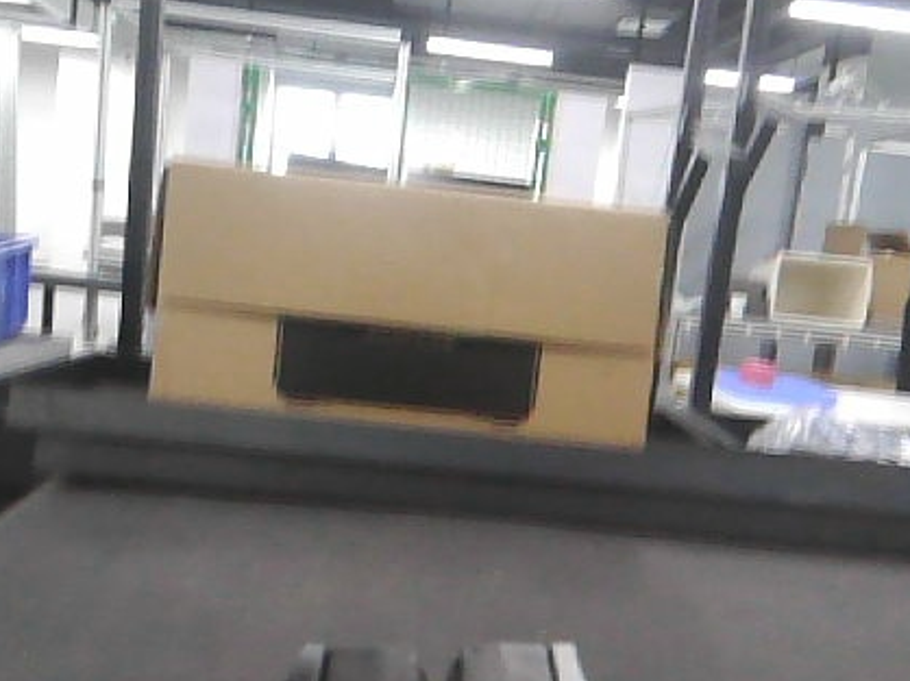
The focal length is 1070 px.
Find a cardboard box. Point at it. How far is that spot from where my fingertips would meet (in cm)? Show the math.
Where the fingertips would meet: at (418, 679), depth ≈ 12.0 cm
Cardboard box: at (334, 296), depth ≈ 92.9 cm
Ahead = object depth − fingertip depth = 92.9 − 12.0 = 80.9 cm
Right of the fingertips ≈ -7.2 cm
Down from the fingertips ≈ -12.9 cm
Straight-line distance = √(ahead² + right² + down²) = √(80.9² + (-7.2)² + (-12.9)²) = 82.2 cm
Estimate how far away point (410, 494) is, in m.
0.95
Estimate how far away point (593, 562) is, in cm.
85.7
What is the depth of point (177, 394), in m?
0.94
